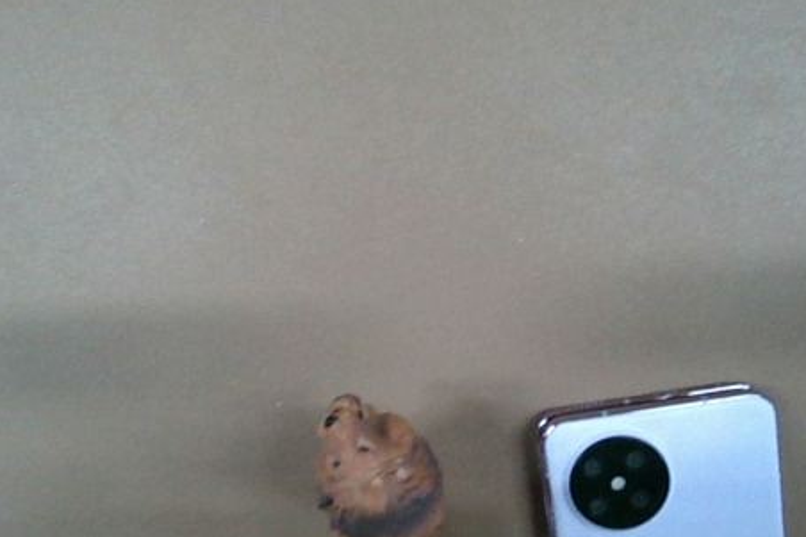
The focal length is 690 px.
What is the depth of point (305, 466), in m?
0.243
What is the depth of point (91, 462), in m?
0.247
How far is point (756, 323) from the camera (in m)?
0.224
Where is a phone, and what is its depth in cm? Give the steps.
Position in the image: (660, 482)
Edges: (549, 531), (780, 504)
Apparent span = √((780 − 549)² + (531 − 504)²) = 233 px
True span ≈ 7.4 cm
Depth = focal length × true span ÷ apparent span = 690 × 7.4 ÷ 233 = 21.9 cm
